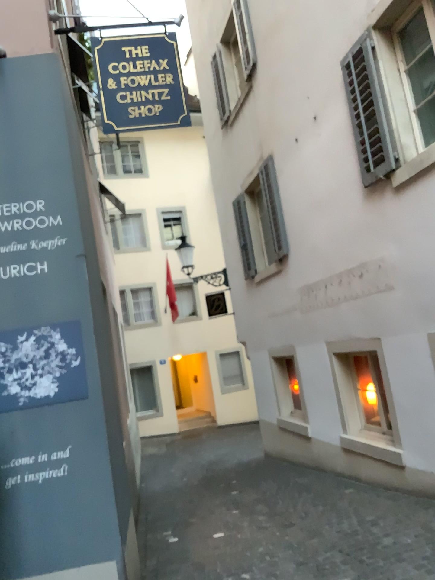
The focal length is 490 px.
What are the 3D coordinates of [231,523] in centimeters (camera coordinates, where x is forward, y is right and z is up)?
(489, 15, -241)

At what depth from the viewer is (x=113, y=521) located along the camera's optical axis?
2990mm

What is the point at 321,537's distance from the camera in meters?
4.14

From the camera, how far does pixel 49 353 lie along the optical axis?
3.12 m

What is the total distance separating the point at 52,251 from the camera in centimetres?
325

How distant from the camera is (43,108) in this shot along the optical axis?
3.41 m

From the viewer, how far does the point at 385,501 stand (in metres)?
4.89

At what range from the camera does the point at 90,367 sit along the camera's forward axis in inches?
124

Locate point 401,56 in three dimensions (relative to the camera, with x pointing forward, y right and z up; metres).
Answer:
(4.47, 1.70, 2.09)

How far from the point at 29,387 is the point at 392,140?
147 inches

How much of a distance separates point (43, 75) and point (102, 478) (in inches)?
109

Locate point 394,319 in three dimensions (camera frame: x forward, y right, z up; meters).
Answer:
(4.81, 1.76, -0.35)

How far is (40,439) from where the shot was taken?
3.04 metres

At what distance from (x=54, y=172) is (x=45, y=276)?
0.73 metres

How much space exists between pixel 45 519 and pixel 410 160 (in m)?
4.00

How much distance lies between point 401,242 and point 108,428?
3.07 metres

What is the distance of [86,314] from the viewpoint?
3.19 meters
